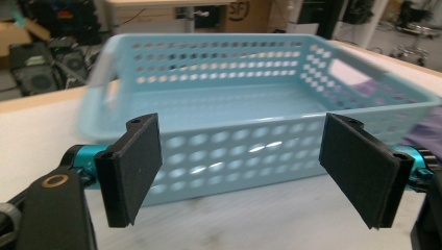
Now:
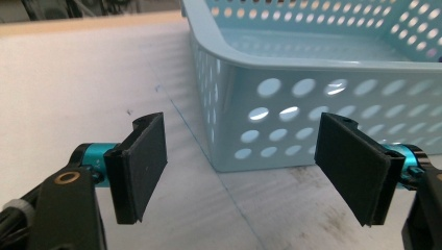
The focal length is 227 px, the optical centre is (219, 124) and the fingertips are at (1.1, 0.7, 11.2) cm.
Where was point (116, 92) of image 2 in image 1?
[60, 154]
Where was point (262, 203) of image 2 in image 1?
[156, 229]
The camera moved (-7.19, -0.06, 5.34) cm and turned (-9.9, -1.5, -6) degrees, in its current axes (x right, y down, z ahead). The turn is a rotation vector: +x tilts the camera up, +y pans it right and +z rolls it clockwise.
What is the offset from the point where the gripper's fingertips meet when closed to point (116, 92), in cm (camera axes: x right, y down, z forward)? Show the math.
In image 1: (60, 154)
Lens distortion: small
With the camera's turn undone = (60, 154) rotated by (9.9, 1.5, 6) degrees = (69, 98)
Parallax in x = 69 - 116 = -47 px
Pixels from centre = 69 - 219 = -150 px
Depth = (focal length × move right - pixels from centre × move ahead) / parallax = (227 × (-7.19) - (-150) × 5.34) / (-47) = (-1632.13 - (-801)) / (-47) = -831.13 / (-47) = 17.7 cm
Right of the camera = (x - centre x) × depth / focal length = (116 - 219) × 17.7 / 227 = -8.0 cm
Down from the camera = (y - centre y) × depth / focal length = (92 - 124) × 17.7 / 227 = -2.5 cm
From the fingertips = (right, down, depth) - fingertips = (-8.0, -2.5, 17.7) - (1.1, 0.7, 11.2) = (-9.1, -3.2, 6.5) cm
Between the fingers? no
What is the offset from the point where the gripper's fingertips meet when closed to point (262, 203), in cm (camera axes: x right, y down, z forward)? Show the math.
In image 1: (156, 229)
Lens distortion: small
With the camera's turn undone = (156, 229) rotated by (9.9, 1.5, 6) degrees = (158, 178)
Parallax in x = 158 - 262 = -104 px
Pixels from centre = 158 - 219 = -61 px
Depth = (focal length × move right - pixels from centre × move ahead) / parallax = (227 × (-7.19) - (-61) × 5.34) / (-104) = (-1632.13 - (-325.74)) / (-104) = -1306.39 / (-104) = 12.6 cm
Right of the camera = (x - centre x) × depth / focal length = (262 - 219) × 12.6 / 227 = 2.4 cm
Down from the camera = (y - centre y) × depth / focal length = (203 - 124) × 12.6 / 227 = 4.4 cm
From the fingertips = (right, down, depth) - fingertips = (2.4, 4.4, 12.6) - (1.1, 0.7, 11.2) = (1.3, 3.7, 1.4) cm
Between the fingers? no
